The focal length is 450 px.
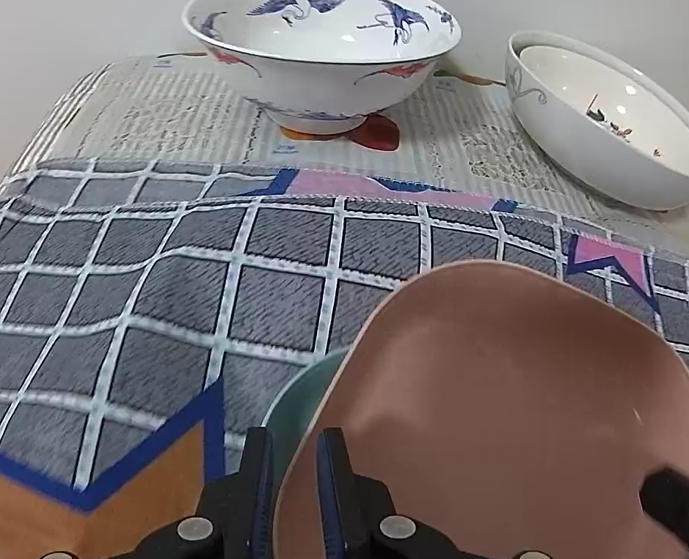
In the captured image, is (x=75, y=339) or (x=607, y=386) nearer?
(x=607, y=386)

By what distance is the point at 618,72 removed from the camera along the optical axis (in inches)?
13.57

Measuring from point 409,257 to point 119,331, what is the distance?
13.4cm

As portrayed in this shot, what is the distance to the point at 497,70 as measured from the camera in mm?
387

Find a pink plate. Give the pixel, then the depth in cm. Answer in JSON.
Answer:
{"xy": [505, 426], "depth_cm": 14.9}

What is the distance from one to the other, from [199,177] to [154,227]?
0.049 m

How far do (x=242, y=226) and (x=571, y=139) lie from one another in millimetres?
215

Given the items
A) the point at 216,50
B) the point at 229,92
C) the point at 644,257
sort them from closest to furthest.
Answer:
1. the point at 216,50
2. the point at 644,257
3. the point at 229,92

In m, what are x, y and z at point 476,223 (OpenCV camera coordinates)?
(0.070, -0.031, 0.232)

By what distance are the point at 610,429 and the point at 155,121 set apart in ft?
1.083

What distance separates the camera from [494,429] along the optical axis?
0.487ft

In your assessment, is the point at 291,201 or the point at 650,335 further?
the point at 291,201

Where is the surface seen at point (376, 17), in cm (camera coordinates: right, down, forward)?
(3.1, -21.3, 32.3)

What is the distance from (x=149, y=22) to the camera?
34.2 cm

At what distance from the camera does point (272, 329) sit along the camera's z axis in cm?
19.0

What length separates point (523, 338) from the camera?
0.157 m

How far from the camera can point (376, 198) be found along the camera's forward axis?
238 millimetres

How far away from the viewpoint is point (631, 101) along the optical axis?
34.4 centimetres
